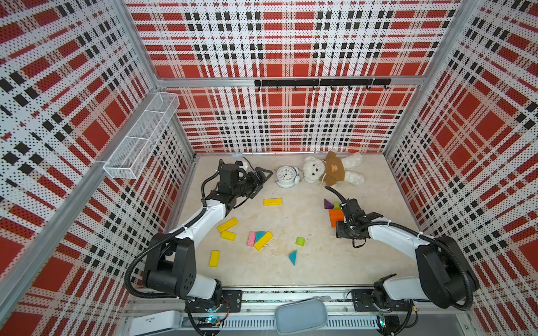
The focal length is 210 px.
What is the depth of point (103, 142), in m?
0.66
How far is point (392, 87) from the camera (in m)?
0.95
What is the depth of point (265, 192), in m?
1.05
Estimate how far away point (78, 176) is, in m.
0.58
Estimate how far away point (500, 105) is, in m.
0.62
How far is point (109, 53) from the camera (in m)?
0.68
